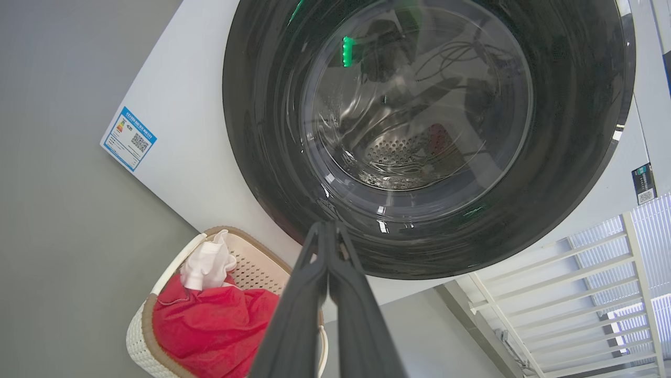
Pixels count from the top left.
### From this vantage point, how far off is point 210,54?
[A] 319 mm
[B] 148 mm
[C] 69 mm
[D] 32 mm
[A]

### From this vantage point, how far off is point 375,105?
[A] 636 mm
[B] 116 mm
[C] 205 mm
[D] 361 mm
[D]

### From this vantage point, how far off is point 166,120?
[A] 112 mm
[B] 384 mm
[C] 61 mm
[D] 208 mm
[B]

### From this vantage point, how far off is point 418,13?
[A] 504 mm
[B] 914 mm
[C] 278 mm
[C]

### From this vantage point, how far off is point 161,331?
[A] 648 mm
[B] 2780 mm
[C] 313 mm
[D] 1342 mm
[C]

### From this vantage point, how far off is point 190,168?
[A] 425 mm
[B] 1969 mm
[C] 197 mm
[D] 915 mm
[A]

